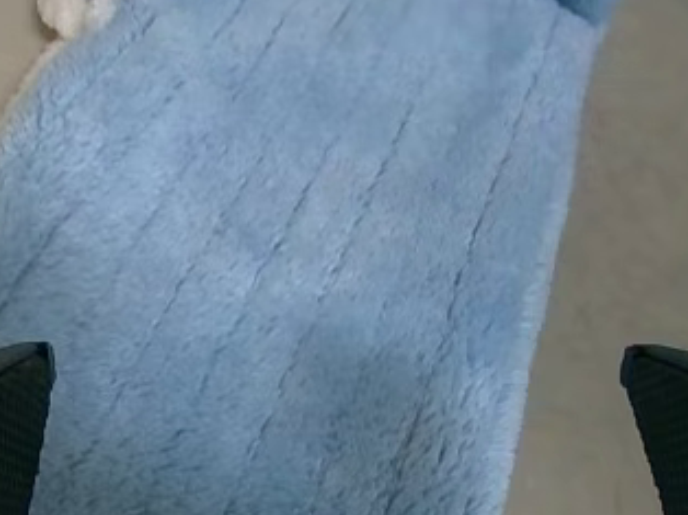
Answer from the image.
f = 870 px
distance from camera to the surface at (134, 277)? 14.5 cm
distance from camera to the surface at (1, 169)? 15.1 cm
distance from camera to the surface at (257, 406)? 13.7 cm
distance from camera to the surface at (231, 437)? 13.2 cm
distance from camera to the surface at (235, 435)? 13.3 cm
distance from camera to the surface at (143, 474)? 12.4 cm
